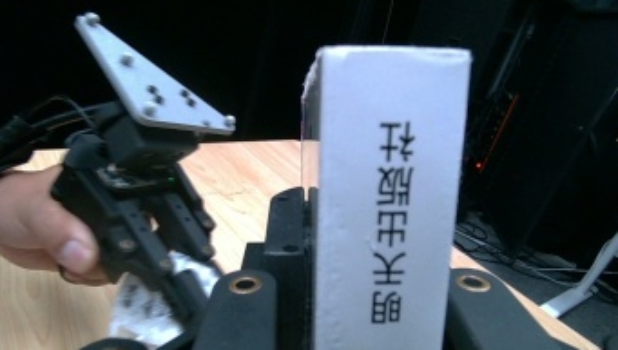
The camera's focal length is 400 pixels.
Estimate depth: the spot at pixel <13, 296>. (in metres) Roughly is fine.
approximately 0.3 m
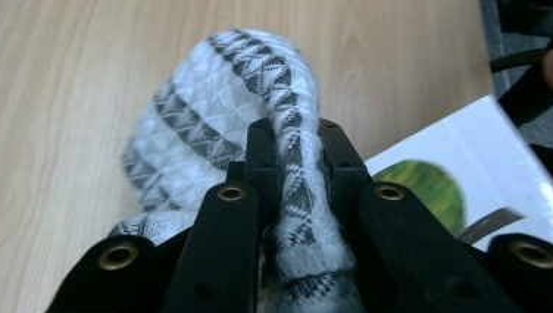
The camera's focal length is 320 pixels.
Estimate depth: the spot at pixel <474, 128>. (in metres) Roughly is fine.
approximately 0.1 m
